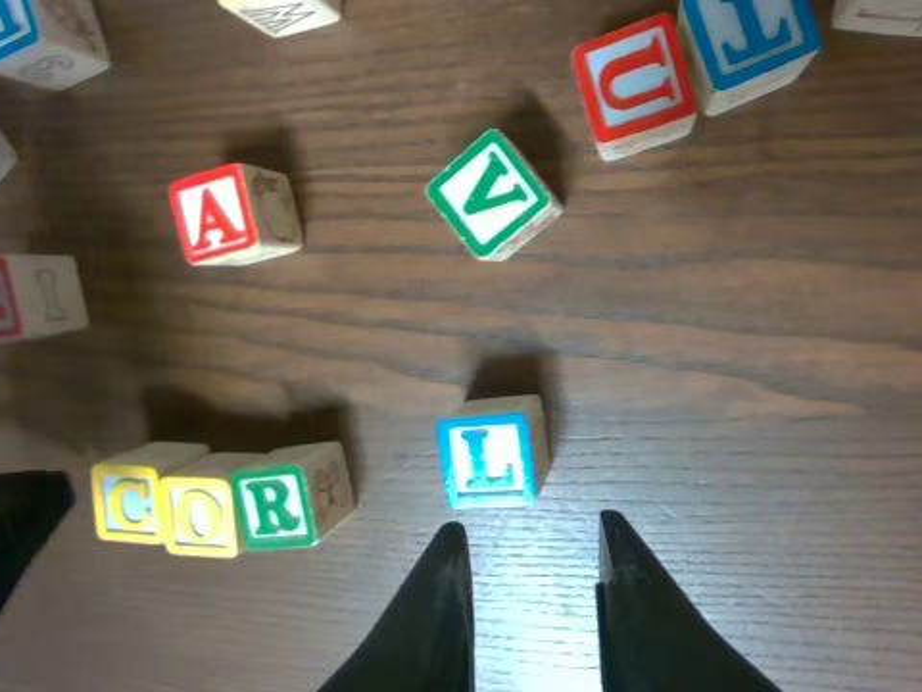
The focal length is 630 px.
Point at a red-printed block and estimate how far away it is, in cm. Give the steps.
Position in the image: (235, 204)
Endpoints: (179, 229), (292, 200)
Size in the image = √((292 - 179)² + (229 - 200)²) = 117 px
True size ≈ 4.0 cm
Distance from the camera = focal length × true size / size in the image = 630 × 4.0 / 117 = 21.5 cm
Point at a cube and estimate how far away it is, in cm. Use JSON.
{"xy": [33, 37], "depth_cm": 21.7}
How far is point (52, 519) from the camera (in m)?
0.240
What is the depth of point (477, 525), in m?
0.237
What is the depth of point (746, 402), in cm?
21.1
